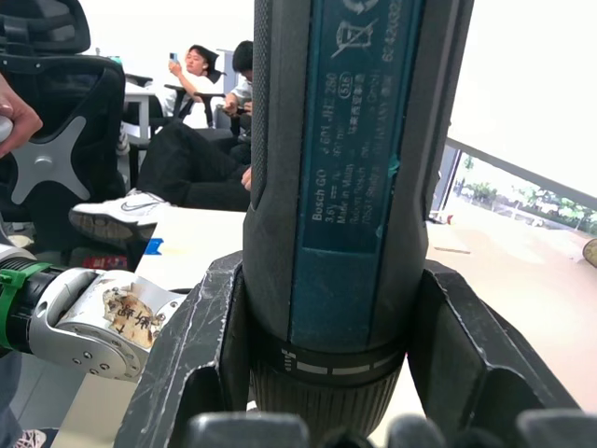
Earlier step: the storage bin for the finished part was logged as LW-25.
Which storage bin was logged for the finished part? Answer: Bin LW-25
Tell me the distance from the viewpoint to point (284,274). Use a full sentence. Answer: From where the picture was taken, point (284,274) is about 7 cm away.
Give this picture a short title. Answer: Gripper holding a Bosch tool in an office
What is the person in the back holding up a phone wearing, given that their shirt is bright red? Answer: The shirt isn't red; it's white.
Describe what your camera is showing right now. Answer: A dark Bosch power tool with a blue-green label is held upright between black gripper fingers over a pale table, with office chairs, seated people and a window in the background.
